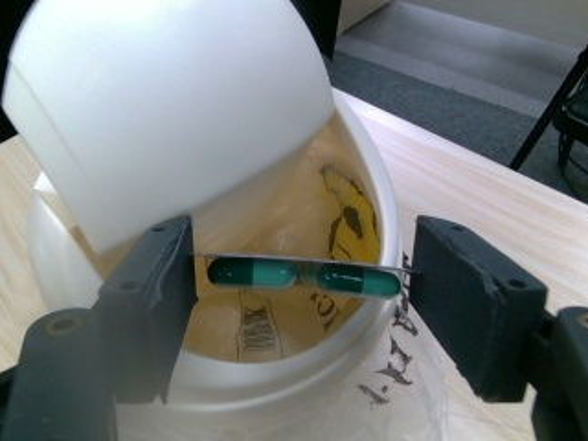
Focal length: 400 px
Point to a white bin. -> x=267, y=304
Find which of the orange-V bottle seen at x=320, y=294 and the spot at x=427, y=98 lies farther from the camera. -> Can't see any orange-V bottle
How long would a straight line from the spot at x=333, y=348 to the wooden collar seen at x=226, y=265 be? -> No wooden collar in view
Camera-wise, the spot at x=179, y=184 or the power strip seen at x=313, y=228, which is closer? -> Power strip not found
